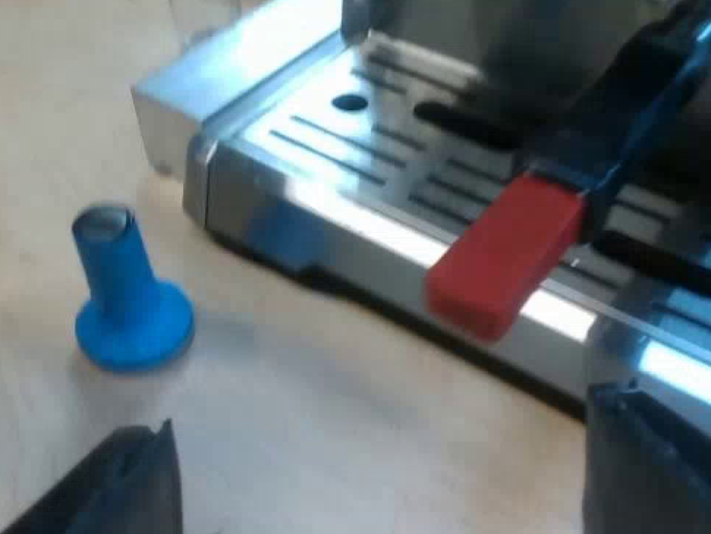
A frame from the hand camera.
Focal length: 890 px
pixel (91,82) range from camera = 0.554 meters
Euclidean distance pixel (462,498) to the blue tamper located at (128,295) = 0.156 meters
farther-by pixel (123,27) vs pixel (94,247) = 0.254 meters
the blue tamper located at (128,295) z distance from camera = 0.368 meters
depth at pixel (242,162) = 0.405 meters
